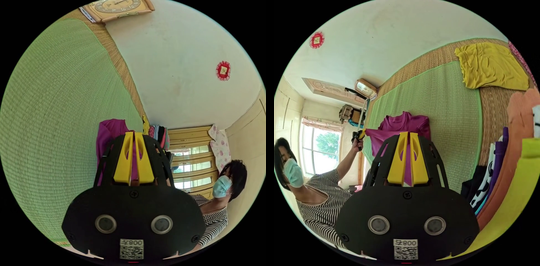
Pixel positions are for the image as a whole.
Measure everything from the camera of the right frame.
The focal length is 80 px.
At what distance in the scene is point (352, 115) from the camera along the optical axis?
217.7cm

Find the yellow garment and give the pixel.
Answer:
(493, 66)

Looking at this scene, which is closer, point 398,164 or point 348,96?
point 398,164

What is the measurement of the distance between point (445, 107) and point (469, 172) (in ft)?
0.788

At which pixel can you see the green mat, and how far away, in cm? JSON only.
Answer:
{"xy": [443, 105], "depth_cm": 27.9}

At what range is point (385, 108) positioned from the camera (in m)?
0.682

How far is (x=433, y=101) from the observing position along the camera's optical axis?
1.043 feet

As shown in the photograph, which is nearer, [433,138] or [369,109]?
[433,138]

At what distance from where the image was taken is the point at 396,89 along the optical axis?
0.579 m

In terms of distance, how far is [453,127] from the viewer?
0.240m

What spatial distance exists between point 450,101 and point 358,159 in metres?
3.901

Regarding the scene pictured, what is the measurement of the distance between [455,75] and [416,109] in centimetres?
25.1

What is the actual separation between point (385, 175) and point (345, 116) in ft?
9.108

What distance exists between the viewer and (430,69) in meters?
0.353

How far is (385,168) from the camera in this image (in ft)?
0.219

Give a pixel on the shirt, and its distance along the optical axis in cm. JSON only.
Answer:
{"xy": [404, 124], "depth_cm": 42.8}

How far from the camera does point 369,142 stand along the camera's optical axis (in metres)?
0.869

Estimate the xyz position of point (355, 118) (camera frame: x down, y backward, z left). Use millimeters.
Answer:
(-549, -2269, 1807)

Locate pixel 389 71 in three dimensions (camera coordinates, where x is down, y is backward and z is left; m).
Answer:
(-0.684, -0.666, 0.198)
